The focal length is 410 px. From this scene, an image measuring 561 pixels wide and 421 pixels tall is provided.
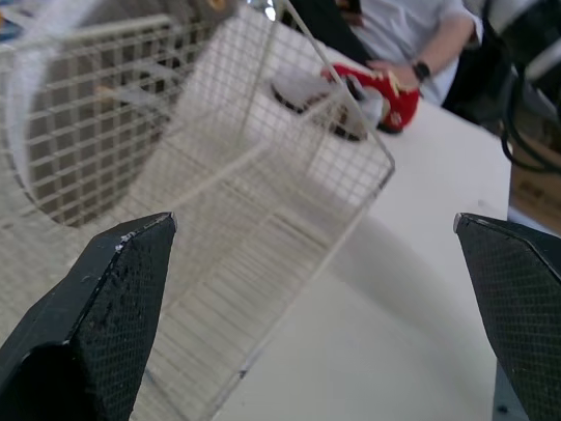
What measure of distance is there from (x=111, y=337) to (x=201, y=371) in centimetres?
22.5

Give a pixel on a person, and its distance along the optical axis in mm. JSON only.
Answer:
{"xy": [393, 23], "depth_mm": 1071}

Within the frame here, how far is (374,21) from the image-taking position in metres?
1.079

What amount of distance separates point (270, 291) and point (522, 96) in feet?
0.861

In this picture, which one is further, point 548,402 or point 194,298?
point 194,298

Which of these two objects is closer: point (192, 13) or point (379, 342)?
point (192, 13)

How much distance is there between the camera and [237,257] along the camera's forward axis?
35.4 centimetres

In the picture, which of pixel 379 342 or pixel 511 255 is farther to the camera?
pixel 379 342

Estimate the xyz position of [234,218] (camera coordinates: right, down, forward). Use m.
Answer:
(-0.042, 0.007, 0.386)

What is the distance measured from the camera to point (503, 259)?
8.2 centimetres

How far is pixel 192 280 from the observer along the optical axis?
0.323m

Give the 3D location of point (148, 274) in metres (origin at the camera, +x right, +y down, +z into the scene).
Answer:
(-0.026, 0.013, 0.082)

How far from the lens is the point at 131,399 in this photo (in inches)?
2.94

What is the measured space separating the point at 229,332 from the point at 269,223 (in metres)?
0.124

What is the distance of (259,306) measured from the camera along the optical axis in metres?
0.324

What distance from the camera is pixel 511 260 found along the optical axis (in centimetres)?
7.9

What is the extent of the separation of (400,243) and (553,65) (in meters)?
0.212

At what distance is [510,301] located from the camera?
79 millimetres
